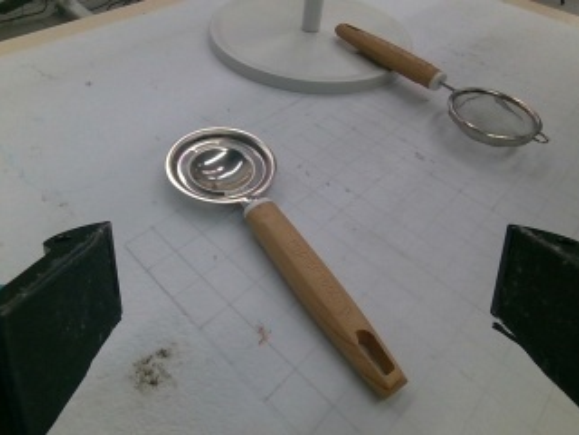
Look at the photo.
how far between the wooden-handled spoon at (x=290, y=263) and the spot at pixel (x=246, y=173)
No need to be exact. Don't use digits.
eight centimetres
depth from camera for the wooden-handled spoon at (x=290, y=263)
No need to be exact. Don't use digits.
twenty-one centimetres
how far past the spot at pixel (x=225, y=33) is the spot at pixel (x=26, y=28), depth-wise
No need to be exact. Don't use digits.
one hundred twenty-three centimetres
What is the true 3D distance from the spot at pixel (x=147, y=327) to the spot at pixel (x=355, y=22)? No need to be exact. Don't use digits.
thirty-eight centimetres
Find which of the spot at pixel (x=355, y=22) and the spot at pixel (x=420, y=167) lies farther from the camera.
the spot at pixel (x=355, y=22)
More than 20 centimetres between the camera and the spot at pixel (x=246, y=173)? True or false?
true
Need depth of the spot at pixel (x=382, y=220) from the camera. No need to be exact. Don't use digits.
twenty-six centimetres
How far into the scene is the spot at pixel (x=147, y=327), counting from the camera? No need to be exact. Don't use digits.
twenty centimetres
